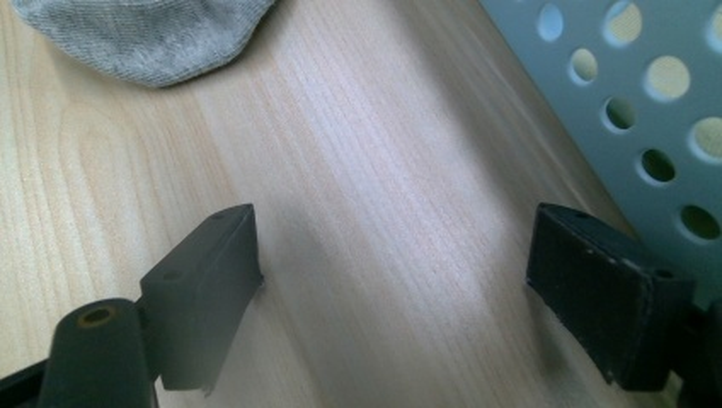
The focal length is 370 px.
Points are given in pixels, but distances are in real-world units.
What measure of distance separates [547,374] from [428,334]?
0.105 ft

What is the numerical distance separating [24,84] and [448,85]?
0.458 ft

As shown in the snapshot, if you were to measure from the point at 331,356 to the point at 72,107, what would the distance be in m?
0.114

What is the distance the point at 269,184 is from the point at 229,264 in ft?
0.135

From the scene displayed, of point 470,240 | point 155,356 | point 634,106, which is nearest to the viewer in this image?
point 155,356

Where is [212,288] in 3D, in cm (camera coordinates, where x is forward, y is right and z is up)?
(6.7, -2.7, -1.5)

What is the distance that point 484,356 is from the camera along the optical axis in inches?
3.82

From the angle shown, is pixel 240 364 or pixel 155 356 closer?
pixel 155 356

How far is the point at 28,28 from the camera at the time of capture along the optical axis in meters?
0.128

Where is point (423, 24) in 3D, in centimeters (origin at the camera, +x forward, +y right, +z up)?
(12.4, 2.1, 6.0)

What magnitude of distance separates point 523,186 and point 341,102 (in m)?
0.061

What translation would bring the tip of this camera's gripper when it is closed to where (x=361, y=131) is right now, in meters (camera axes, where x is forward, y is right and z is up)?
(0.002, -0.008, 0.029)

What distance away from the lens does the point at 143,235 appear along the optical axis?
108 mm

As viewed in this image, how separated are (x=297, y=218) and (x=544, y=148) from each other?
77 mm

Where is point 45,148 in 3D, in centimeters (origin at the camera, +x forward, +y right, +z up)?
(11.6, -9.9, 1.7)

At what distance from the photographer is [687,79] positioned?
0.076 m

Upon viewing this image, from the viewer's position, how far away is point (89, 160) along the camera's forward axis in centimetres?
11.5

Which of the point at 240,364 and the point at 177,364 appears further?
the point at 240,364

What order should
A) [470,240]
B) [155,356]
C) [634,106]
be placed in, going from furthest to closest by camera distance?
[470,240] > [634,106] > [155,356]

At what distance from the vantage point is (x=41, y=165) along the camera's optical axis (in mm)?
114

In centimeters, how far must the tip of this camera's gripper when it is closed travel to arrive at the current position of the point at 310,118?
4.2

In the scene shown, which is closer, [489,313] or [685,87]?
[685,87]

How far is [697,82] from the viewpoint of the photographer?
0.230 ft

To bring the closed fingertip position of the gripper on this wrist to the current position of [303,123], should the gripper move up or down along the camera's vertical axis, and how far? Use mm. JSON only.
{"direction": "up", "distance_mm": 32}

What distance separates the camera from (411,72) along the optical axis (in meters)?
0.119

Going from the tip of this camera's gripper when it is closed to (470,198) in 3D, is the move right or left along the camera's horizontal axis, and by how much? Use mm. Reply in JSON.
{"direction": "right", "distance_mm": 23}

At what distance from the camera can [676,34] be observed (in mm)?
70
